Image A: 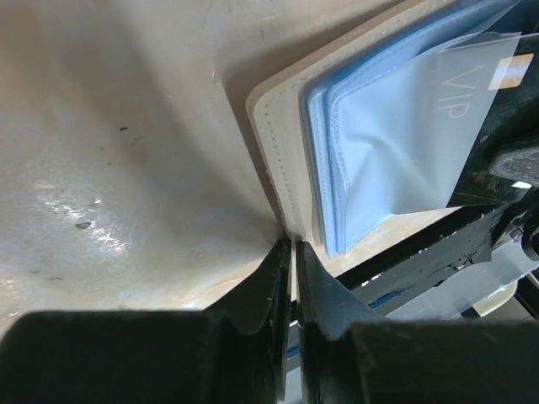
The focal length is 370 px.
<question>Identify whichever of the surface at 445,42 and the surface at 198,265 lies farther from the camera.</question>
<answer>The surface at 198,265.</answer>
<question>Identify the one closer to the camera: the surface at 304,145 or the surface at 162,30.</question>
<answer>The surface at 162,30.</answer>
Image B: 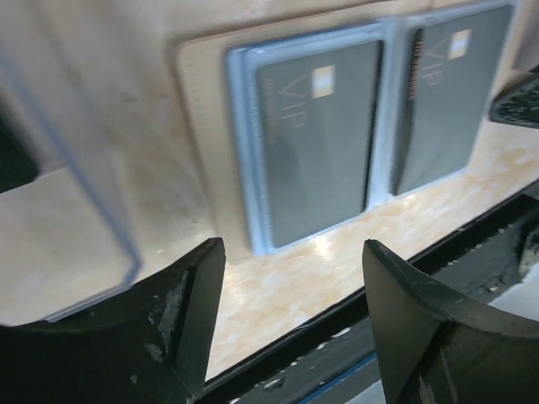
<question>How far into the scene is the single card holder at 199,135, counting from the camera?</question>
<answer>About 13.6 cm.</answer>
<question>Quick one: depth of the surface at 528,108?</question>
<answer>About 17.6 cm.</answer>
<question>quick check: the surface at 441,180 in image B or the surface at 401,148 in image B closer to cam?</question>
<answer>The surface at 401,148 in image B.</answer>
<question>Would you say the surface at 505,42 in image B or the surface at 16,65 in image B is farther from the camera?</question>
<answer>The surface at 505,42 in image B.</answer>
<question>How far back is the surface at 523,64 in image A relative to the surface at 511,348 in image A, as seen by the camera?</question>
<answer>About 6.4 cm.</answer>
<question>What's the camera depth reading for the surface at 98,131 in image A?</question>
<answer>About 7.5 cm.</answer>
